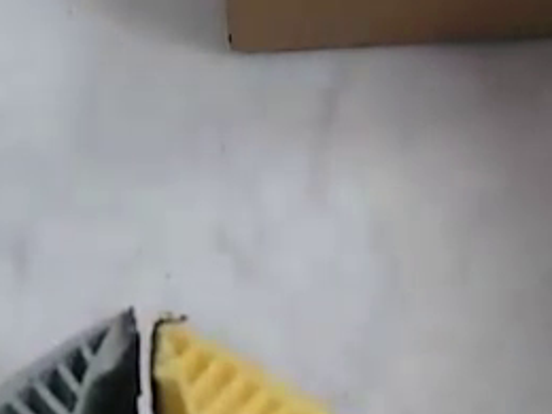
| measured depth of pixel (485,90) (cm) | 22.2 |
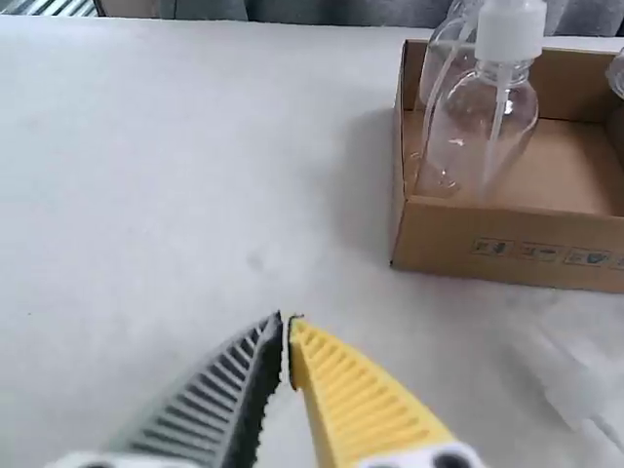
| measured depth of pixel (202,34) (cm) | 38.6 |
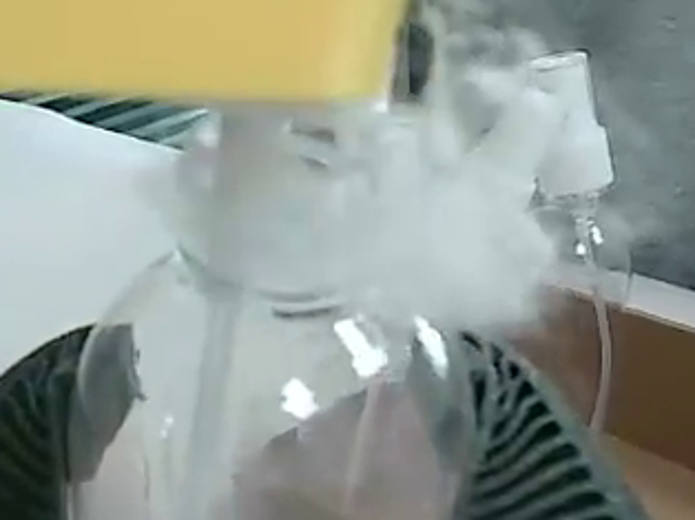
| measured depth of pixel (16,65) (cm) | 6.3 |
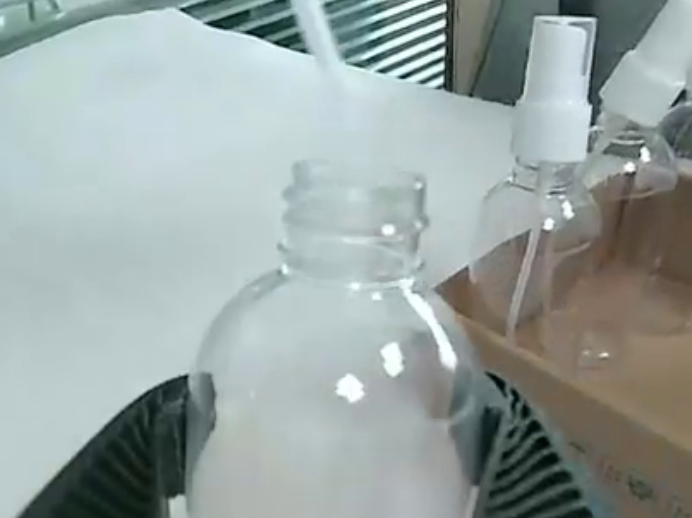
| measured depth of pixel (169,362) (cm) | 35.0 |
